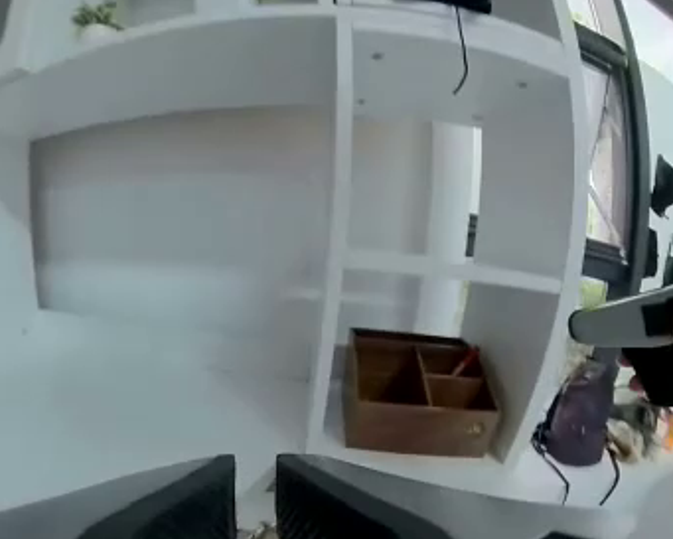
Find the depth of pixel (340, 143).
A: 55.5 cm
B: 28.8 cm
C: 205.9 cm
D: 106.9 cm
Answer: B: 28.8 cm
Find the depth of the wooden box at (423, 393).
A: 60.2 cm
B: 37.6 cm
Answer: B: 37.6 cm
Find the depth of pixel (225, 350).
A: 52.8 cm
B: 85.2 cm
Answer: A: 52.8 cm
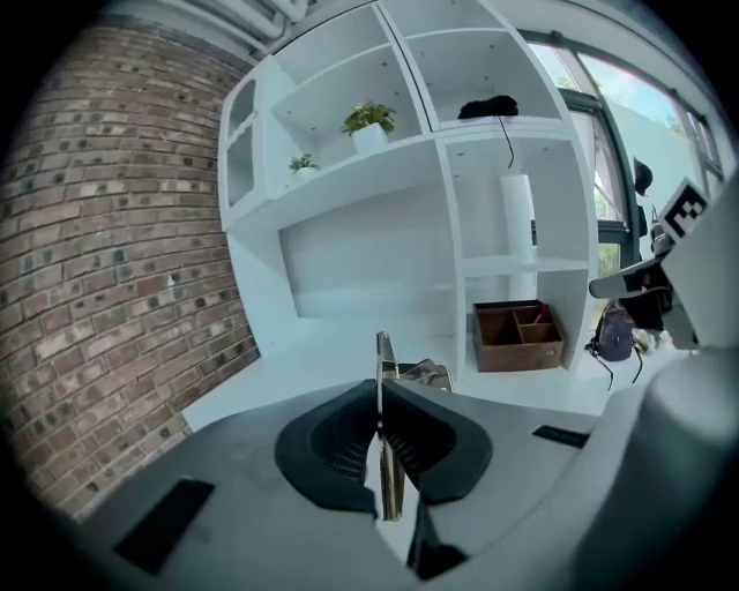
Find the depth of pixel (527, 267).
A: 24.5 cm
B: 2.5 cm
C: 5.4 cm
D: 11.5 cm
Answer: A: 24.5 cm
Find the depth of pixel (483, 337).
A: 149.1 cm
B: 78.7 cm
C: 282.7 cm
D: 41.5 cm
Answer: D: 41.5 cm
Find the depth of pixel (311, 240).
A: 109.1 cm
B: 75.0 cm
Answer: B: 75.0 cm
